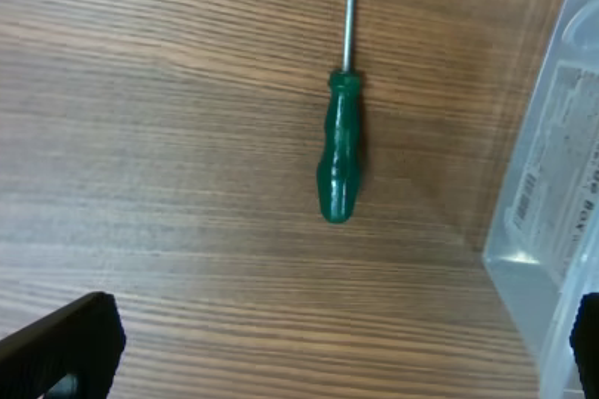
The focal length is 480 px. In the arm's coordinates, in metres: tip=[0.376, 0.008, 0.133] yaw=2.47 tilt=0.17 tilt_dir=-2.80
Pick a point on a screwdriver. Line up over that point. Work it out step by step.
Screwdriver: at (339, 167)
Spot straight below the gripper: (324, 130)
Error right in the picture ≈ 0.007 m
Error up in the picture ≈ -0.016 m
Picture right, in the arm's axes = (cos(yaw), sin(yaw)) = (cos(2.47), sin(2.47)) = (-0.783, 0.622)
Picture up, in the arm's axes = (-sin(yaw), cos(yaw)) = (-0.622, -0.783)
Move = error right · picture right + error up · picture up = 0.007 · (-0.783, 0.622) + (-0.016) · (-0.622, -0.783) = (0.004, 0.017) m
Target = tip + move = (0.376, 0.008) + (0.004, 0.017) = (0.380, 0.025) m
Length of the move = √(0.004² + 0.017²) = 0.017 m
Lined up before moving (within 0.02 m)? 0.017 < 0.02, so yes
